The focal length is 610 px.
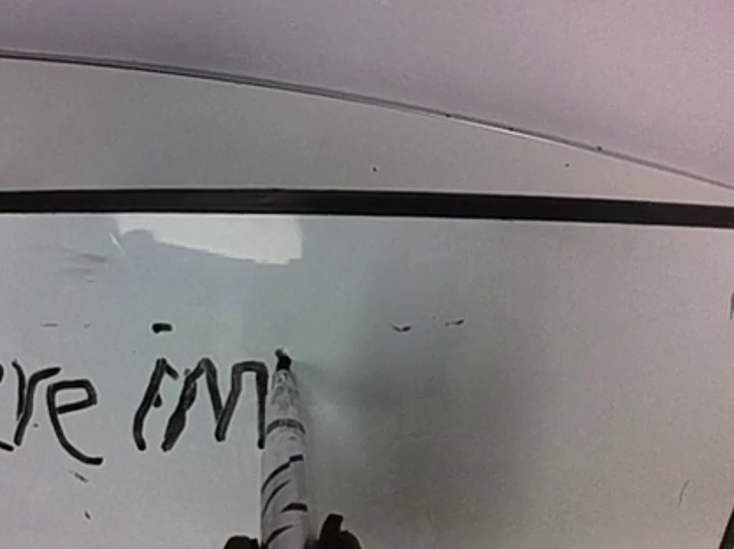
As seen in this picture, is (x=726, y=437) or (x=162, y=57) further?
(x=162, y=57)

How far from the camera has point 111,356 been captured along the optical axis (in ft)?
0.48

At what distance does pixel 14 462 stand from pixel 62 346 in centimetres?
4.4

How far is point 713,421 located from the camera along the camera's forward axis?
159mm

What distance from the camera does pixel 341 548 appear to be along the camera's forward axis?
85mm

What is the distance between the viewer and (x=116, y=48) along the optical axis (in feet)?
2.13

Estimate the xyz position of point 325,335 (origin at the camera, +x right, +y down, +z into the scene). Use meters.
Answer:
(-0.010, 0.015, 0.148)

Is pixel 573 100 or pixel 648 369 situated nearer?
pixel 648 369

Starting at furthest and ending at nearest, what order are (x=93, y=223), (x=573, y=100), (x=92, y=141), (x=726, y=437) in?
(x=573, y=100)
(x=92, y=141)
(x=726, y=437)
(x=93, y=223)

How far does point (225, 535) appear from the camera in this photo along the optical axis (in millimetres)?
160

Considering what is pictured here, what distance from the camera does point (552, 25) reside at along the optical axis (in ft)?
1.64

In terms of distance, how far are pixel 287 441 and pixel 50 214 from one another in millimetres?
82

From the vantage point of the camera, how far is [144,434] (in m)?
0.15

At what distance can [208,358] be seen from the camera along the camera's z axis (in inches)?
5.82

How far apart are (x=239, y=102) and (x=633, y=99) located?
0.38 metres

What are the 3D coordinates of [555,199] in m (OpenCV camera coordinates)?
(0.047, -0.018, 0.144)

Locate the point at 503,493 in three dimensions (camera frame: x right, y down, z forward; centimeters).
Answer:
(3.9, 6.1, 16.1)

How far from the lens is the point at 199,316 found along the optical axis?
5.72 inches

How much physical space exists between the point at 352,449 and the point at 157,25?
60.7 cm

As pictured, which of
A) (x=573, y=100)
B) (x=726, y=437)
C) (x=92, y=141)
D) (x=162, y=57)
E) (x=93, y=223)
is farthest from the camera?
(x=162, y=57)

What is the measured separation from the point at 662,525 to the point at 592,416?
0.168 ft

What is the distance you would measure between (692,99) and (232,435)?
0.53 metres

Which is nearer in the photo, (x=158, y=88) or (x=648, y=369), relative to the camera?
(x=648, y=369)
